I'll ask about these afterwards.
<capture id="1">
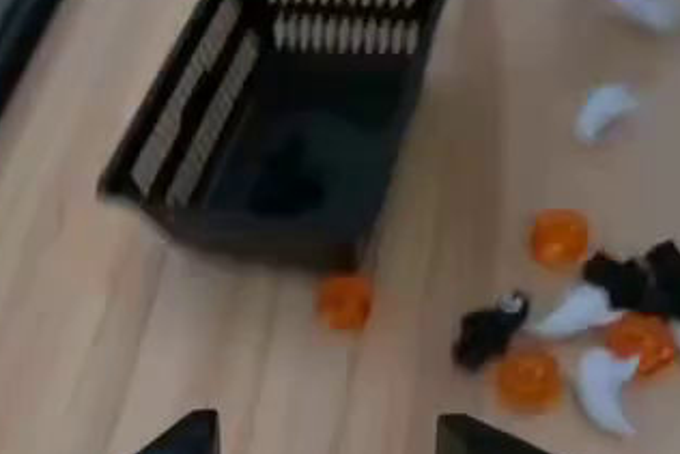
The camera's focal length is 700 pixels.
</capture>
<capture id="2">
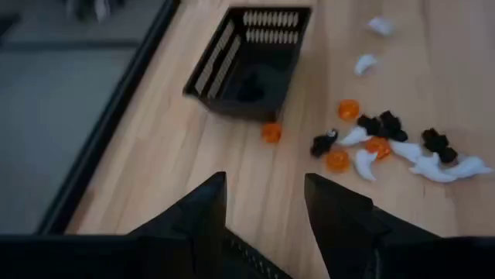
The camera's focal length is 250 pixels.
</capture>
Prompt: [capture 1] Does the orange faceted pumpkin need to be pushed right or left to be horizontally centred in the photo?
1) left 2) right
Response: 1) left

